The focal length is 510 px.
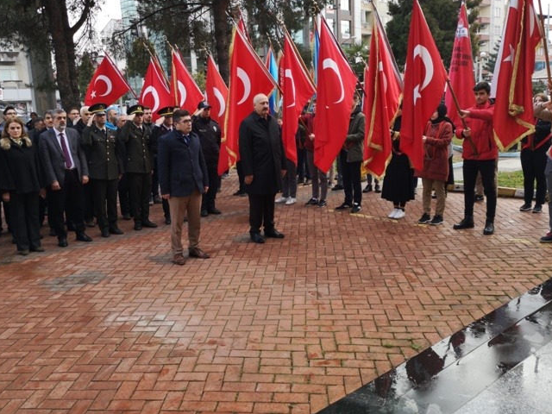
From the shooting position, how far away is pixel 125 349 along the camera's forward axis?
435 cm

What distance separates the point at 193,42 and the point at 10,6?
5.84 m

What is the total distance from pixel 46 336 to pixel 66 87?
11.6 meters

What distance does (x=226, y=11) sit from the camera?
15377mm

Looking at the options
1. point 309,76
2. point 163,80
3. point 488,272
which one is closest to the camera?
point 488,272

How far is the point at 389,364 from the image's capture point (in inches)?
155

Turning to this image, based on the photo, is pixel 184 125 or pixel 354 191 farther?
pixel 354 191

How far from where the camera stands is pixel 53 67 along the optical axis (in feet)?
55.2

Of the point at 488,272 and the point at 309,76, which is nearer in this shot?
the point at 488,272

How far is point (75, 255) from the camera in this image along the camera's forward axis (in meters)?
7.45

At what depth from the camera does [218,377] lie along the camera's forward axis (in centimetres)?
384

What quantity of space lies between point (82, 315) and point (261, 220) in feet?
11.2

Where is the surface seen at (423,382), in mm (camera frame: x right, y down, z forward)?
(1016, 1205, 3588)

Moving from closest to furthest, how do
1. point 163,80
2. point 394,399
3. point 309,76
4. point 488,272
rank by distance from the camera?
point 394,399, point 488,272, point 309,76, point 163,80

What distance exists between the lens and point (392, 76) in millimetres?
8293

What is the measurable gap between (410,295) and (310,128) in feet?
19.6

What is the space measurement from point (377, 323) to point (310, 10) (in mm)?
13208

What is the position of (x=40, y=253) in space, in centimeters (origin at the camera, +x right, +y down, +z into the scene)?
(-356, 70, 772)

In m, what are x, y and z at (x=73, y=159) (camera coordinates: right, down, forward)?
(-3.22, -0.75, 8.09)

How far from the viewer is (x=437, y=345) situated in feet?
13.7

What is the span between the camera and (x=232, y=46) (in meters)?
8.66

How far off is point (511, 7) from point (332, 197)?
5602mm

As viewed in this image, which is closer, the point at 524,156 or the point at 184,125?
the point at 184,125
